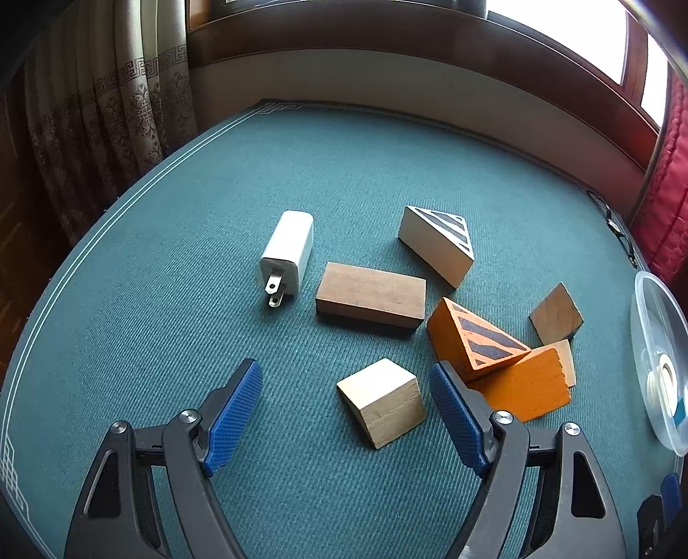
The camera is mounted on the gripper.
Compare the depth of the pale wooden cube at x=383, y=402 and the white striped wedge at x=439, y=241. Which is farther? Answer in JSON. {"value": "white striped wedge"}
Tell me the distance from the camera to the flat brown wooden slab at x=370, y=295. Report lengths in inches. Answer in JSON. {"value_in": 5.7}
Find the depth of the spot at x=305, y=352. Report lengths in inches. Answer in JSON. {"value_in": 5.4}
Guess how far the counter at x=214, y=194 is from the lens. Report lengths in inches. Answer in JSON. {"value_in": 8.8}
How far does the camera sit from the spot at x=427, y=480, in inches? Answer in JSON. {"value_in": 3.9}
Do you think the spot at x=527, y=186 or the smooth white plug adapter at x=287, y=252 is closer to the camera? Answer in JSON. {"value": "smooth white plug adapter at x=287, y=252"}
